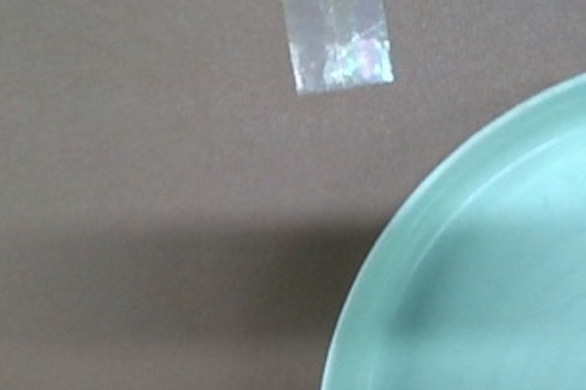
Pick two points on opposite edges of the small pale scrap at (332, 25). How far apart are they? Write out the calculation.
Physical size ≈ 2.3 cm
Opposite edges: (288, 31), (385, 18)
Size in pixels = √((385 − 288)² + (31 − 18)²) = 98 px
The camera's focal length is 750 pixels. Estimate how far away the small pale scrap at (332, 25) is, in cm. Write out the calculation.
Distance = focal length × physical size / size in pixels = 750 × 2.3 / 98 = 17.6 cm
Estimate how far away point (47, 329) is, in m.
0.188
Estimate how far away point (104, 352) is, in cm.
18.9
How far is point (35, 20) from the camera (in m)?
0.177
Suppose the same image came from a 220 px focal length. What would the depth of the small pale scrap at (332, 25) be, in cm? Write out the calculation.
Distance = focal length × physical size / size in pixels = 220 × 2.3 / 98 = 5.2 cm
